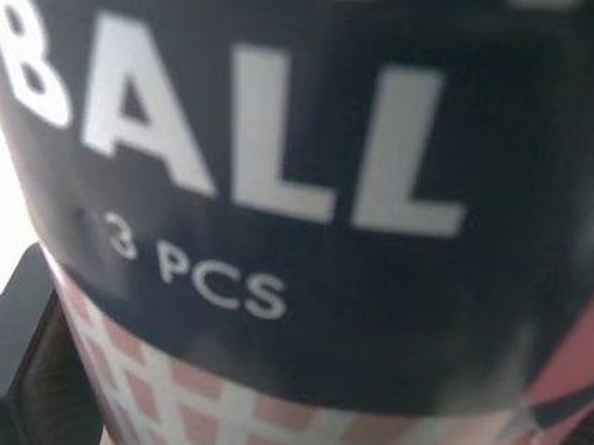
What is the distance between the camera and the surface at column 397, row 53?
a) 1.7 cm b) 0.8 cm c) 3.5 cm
c
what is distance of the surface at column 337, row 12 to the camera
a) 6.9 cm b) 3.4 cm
b
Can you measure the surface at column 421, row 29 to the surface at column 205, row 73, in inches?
0.5 in
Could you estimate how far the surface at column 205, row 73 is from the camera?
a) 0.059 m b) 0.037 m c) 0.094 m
b
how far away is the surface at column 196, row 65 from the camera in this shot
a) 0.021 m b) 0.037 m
b
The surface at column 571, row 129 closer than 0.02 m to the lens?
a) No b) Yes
a
